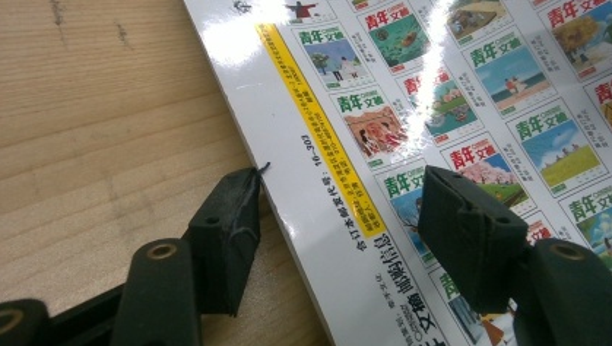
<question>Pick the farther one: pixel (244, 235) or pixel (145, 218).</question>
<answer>pixel (145, 218)</answer>
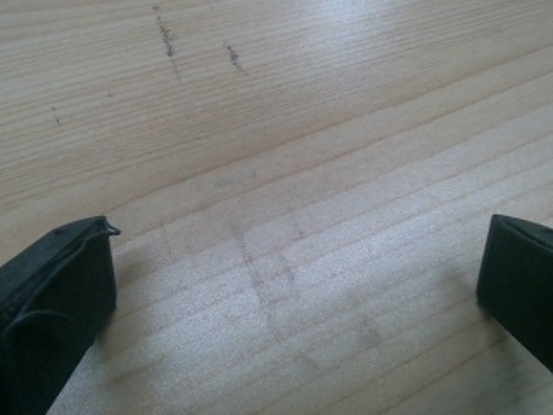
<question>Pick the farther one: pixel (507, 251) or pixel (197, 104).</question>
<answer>pixel (197, 104)</answer>
